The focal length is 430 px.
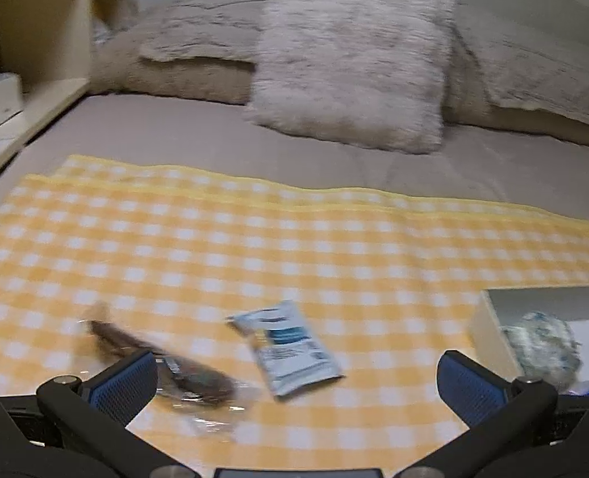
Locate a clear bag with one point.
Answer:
[167,368]

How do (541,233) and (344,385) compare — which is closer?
(344,385)

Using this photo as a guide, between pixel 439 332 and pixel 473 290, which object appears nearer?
pixel 439 332

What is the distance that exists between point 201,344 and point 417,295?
0.23 meters

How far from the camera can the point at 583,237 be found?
1.806 ft

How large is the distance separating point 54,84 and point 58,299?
643 mm

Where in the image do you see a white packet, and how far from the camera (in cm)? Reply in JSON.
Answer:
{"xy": [284, 345], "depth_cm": 34.9}

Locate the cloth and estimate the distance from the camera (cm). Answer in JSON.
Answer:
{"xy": [241, 250], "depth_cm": 45.6}

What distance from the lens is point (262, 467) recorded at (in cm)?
25.6

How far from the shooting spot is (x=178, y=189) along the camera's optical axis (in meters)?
0.53

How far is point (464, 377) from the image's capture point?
0.382 ft

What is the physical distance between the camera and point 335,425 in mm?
296

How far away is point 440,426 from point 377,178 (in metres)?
0.41

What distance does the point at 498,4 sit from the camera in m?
1.04

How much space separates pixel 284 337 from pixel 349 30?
1.820ft

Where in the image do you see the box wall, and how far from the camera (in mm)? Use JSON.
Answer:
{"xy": [488, 338], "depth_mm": 344}

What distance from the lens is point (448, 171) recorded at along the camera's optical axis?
2.206ft

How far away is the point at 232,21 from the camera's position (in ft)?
2.49

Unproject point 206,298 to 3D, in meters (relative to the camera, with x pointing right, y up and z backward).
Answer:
(-0.082, -0.055, -0.388)

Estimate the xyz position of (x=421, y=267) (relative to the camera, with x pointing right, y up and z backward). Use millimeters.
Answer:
(144, -31, -466)

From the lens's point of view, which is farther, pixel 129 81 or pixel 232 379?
pixel 129 81
